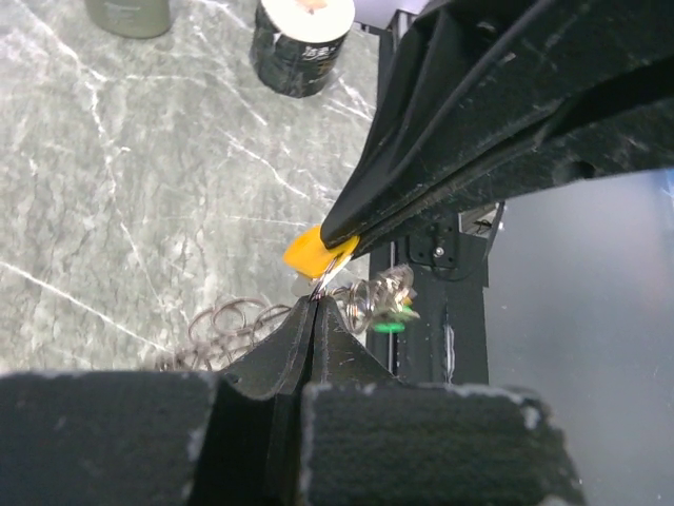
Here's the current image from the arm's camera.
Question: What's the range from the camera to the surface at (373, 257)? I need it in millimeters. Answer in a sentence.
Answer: The range from the camera to the surface at (373, 257) is 482 millimeters.

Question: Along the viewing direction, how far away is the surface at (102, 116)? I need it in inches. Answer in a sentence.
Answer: The z-distance from the camera to the surface at (102, 116) is 17.0 inches.

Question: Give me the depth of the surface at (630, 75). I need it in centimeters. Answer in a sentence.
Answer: The surface at (630, 75) lies at roughly 7.8 centimeters from the camera.

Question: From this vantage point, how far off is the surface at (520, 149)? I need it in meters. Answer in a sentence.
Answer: Relative to the camera, the surface at (520, 149) sits at a depth of 0.096 meters.

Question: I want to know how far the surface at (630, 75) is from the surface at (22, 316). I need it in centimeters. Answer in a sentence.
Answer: From the surface at (630, 75) to the surface at (22, 316) it is 44.4 centimeters.

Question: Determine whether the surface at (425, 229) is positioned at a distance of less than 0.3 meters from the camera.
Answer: No.

